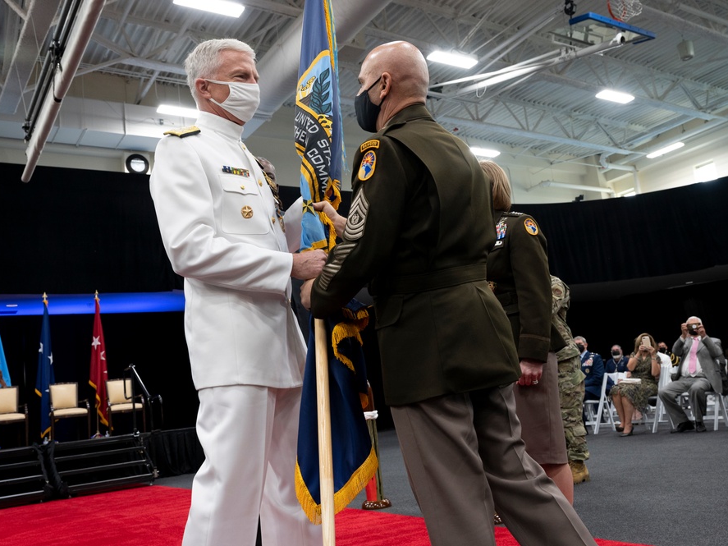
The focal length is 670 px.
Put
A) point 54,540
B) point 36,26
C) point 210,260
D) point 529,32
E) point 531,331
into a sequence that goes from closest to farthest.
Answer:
1. point 210,260
2. point 531,331
3. point 54,540
4. point 36,26
5. point 529,32

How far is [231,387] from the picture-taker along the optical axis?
158 centimetres

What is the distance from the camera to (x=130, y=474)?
25.5 ft

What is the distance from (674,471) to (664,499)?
110 cm

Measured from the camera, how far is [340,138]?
79.6 inches

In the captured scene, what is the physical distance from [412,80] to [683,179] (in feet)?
50.5

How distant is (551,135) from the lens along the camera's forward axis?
1323 centimetres

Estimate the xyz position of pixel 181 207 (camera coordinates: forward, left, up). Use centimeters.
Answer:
(160, 44, 16)

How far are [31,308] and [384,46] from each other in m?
9.81

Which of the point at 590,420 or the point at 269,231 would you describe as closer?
the point at 269,231

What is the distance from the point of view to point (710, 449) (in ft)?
17.9

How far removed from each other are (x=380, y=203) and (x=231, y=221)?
1.50ft

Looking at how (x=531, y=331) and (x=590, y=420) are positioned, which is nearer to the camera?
(x=531, y=331)

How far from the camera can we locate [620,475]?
14.9ft

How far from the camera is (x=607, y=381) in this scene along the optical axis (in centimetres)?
965

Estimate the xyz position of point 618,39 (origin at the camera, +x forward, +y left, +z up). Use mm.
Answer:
(8292, -3119, 2870)

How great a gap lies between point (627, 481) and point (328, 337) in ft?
10.8

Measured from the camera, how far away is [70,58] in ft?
21.1

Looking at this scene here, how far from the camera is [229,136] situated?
1855 mm

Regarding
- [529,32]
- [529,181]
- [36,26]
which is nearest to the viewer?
[36,26]

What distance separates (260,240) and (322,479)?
62 cm

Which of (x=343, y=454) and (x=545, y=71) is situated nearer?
(x=343, y=454)

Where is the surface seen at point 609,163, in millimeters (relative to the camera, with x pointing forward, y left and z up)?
(16359, -5936, 2643)
